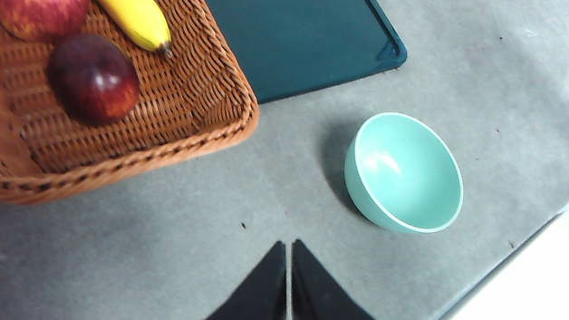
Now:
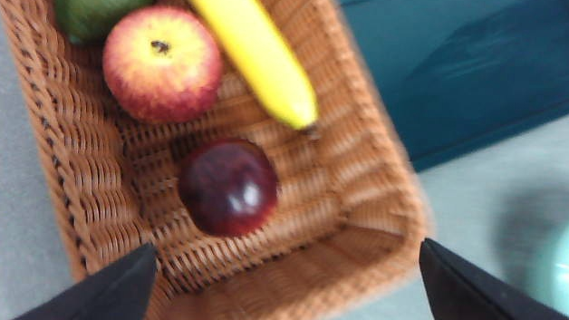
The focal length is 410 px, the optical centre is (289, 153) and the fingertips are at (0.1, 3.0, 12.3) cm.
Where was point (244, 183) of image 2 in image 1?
[107, 65]
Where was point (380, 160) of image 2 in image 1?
[223, 64]
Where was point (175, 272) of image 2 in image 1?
[43, 157]
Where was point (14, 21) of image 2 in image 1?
out of view
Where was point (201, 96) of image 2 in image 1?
[70, 3]
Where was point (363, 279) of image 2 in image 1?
[208, 138]
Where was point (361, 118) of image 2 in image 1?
[206, 34]
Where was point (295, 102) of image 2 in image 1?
[153, 24]
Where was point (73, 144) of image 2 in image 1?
out of view
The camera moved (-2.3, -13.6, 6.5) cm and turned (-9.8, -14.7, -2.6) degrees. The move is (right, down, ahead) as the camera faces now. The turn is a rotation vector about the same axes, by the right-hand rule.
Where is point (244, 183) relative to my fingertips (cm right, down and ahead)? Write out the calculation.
In image 1: (107, 65)
Lens distortion: small
Without the rotation = (107, 65) rotated by (9.8, 14.7, 2.6) degrees = (222, -8)
Parallax in y = -8 - 183 = -191 px
Pixels from centre = -8 - 153 = -161 px
Depth = (focal length * move down - pixels from centre * move ahead) / parallax = (410 * (-13.6) - (-161) * 6.5) / (-191) = (-5576 - (-1046.5)) / (-191) = -4529.5 / (-191) = 23.7 cm
Right of the camera = (x - centre x) * depth / focal length = (244 - 289) * 23.7 / 410 = -2.6 cm
Down from the camera = (y - centre y) * depth / focal length = (183 - 153) * 23.7 / 410 = 1.7 cm
Offset = (right, down, depth) - fingertips = (-2.6, 1.7, 23.7) - (0.1, 3.0, 12.3) = (-2.7, -1.3, 11.4) cm
Between the fingers? no
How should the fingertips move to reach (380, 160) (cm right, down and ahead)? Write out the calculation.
In image 1: (223, 64)
Lens distortion: small
Without the rotation = (223, 64) rotated by (9.8, 14.7, 2.6) degrees = (334, -13)
Parallax in y = -13 - 160 = -173 px
Pixels from centre = -13 - 153 = -166 px
Depth = (focal length * move down - pixels from centre * move ahead) / parallax = (410 * (-13.6) - (-166) * 6.5) / (-173) = (-5576 - (-1079)) / (-173) = -4497 / (-173) = 26.0 cm
Right of the camera = (x - centre x) * depth / focal length = (380 - 289) * 26.0 / 410 = 5.8 cm
Down from the camera = (y - centre y) * depth / focal length = (160 - 153) * 26.0 / 410 = 0.4 cm
Offset = (right, down, depth) - fingertips = (5.8, 0.4, 26.0) - (0.1, 3.0, 12.3) = (5.7, -2.6, 13.7) cm
Between the fingers? no
